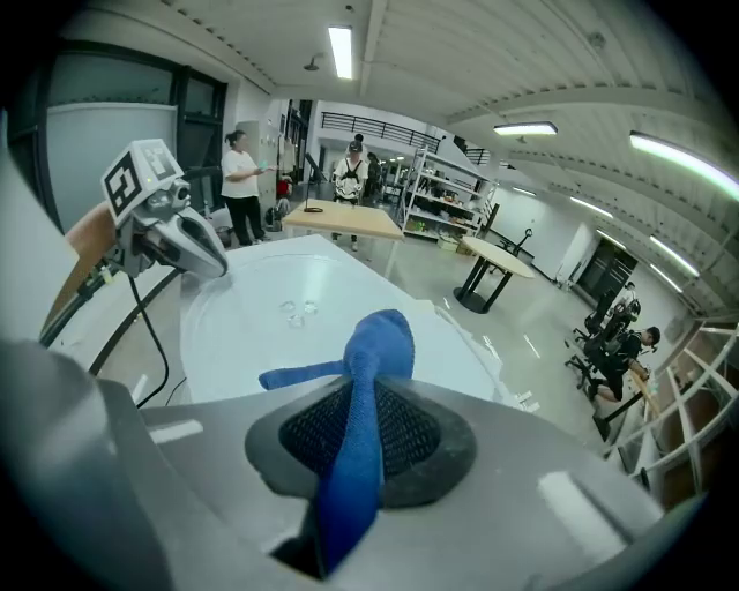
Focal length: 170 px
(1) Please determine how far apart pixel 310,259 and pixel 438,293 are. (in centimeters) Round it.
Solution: Approx. 217 centimeters
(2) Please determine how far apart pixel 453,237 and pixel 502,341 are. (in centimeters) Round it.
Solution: Approx. 295 centimeters
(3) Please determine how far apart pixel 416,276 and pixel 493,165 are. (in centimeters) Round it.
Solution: Approx. 367 centimeters
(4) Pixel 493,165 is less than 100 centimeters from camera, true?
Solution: No
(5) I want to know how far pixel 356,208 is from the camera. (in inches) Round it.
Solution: Approx. 74 inches
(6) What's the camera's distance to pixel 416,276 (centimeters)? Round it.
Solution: Approx. 244 centimeters
